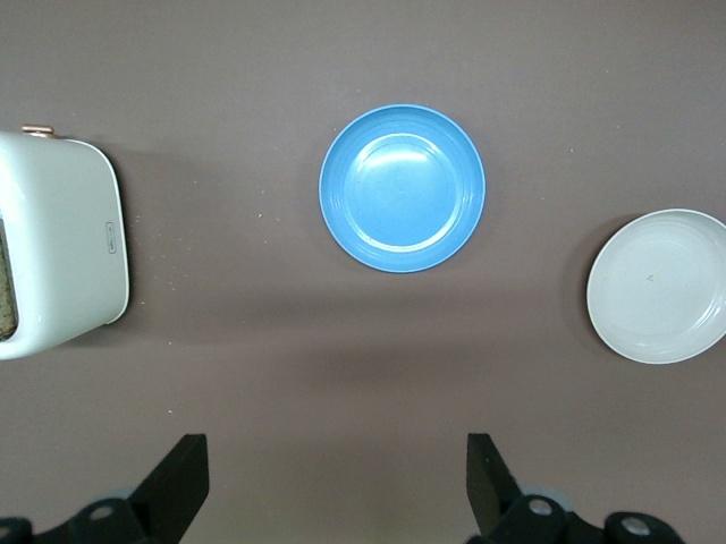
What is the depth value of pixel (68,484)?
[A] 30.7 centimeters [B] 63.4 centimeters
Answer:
B
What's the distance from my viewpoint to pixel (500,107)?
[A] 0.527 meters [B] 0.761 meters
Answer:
A
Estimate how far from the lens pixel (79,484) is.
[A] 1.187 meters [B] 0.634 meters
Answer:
B
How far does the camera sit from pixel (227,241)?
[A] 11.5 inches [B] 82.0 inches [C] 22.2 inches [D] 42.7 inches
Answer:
C
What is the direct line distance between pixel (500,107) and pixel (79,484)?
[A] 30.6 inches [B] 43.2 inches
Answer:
A
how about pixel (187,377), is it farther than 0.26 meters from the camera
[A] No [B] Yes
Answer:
B
